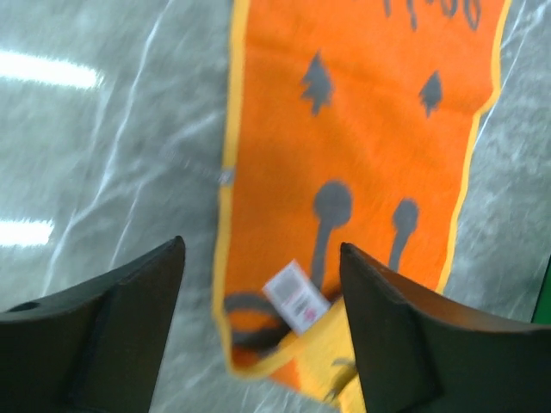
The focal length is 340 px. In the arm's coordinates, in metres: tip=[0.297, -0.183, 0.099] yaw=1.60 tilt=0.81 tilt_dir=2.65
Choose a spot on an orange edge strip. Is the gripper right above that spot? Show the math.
Orange edge strip: at (269, 365)
Where the gripper would land: (206, 210)
Error right in the image ≈ 0.042 m
Error up in the image ≈ -0.124 m
Image right, in the arm's axes = (cos(yaw), sin(yaw)) = (cos(1.60), sin(1.60)) = (-0.029, 1.000)
Image up, in the arm's axes = (-sin(yaw), cos(yaw)) = (-1.000, -0.029)
Move = error right × image right + error up × image up = 0.042 × (-0.029, 1.000) + (-0.124) × (-1.000, -0.029) = (0.123, 0.046) m
New position = tip + move = (0.297, -0.183) + (0.123, 0.046) = (0.420, -0.137) m
Distance to move = √(0.123² + 0.046²) = 0.131 m
Lined up (within 0.02 m)? 0.131 ≥ 0.02, so no
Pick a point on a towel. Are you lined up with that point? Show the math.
Towel: at (358, 99)
Where the gripper would land: (206, 210)
Error right in the image ≈ 0.117 m
Error up in the image ≈ 0.078 m
Image right, in the arm's axes = (cos(yaw), sin(yaw)) = (cos(1.60), sin(1.60)) = (-0.029, 1.000)
Image up, in the arm's axes = (-sin(yaw), cos(yaw)) = (-1.000, -0.029)
Move = error right × image right + error up × image up = 0.117 × (-0.029, 1.000) + 0.078 × (-1.000, -0.029) = (-0.081, 0.115) m
New position = tip + move = (0.297, -0.183) + (-0.081, 0.115) = (0.216, -0.068) m
Distance to move = √((-0.081)² + 0.115²) = 0.141 m
Lined up (within 0.02 m)? 0.141 ≥ 0.02, so no
